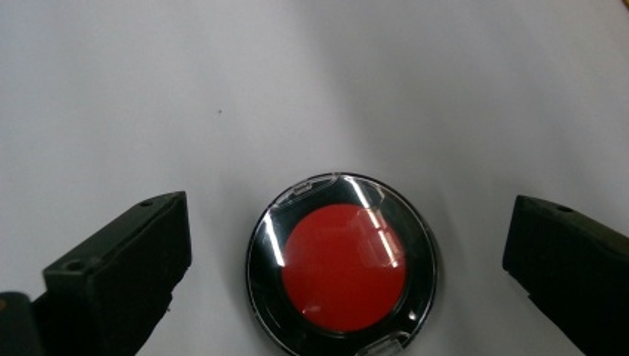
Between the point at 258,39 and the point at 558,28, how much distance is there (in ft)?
0.396

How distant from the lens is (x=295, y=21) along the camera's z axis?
13.1cm

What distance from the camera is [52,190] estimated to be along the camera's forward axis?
4.73 inches

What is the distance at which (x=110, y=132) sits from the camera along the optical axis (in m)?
0.124

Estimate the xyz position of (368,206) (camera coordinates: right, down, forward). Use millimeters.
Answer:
(18, 10, 109)

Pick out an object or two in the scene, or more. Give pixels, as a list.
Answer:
- clear lid (341, 267)

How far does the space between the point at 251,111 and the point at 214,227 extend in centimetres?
4.6

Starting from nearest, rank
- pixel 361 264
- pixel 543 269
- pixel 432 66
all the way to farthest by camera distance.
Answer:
pixel 543 269 < pixel 361 264 < pixel 432 66

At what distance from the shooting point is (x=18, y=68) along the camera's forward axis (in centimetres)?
13.0

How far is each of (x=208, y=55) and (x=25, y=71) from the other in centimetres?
7.4

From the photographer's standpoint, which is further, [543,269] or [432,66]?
[432,66]

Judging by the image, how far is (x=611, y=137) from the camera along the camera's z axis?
0.120 m

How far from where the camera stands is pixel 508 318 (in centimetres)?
11.0

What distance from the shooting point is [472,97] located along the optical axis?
0.124m

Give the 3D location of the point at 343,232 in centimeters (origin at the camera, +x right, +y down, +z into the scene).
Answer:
(1.0, 1.8, 10.8)

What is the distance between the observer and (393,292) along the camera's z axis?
0.105 m

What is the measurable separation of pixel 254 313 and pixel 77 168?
86 millimetres

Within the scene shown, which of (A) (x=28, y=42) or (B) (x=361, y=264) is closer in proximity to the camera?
(B) (x=361, y=264)
